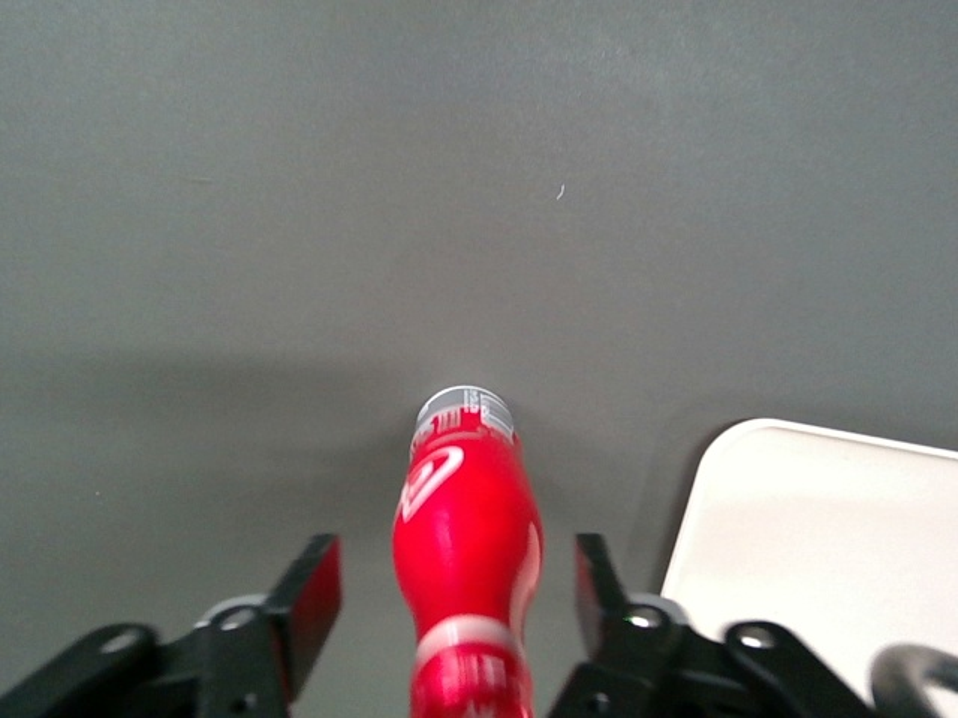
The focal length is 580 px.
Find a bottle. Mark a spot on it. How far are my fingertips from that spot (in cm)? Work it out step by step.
Where the fingertips would meet: pixel (449, 558), depth: about 15.5 cm
Bottle: pixel (464, 524), depth: about 14.4 cm
Forward = object depth - fingertip depth = 14.4 - 15.5 = -1.1 cm
Right of the fingertips: about 0.5 cm
Down from the fingertips: about -1.2 cm
Total distance = sqrt(forward^2 + right^2 + down^2) = sqrt((-1.1)^2 + 0.5^2 + (-1.2)^2) = 1.7 cm
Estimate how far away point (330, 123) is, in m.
0.256
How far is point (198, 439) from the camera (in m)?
0.290
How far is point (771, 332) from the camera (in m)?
0.294
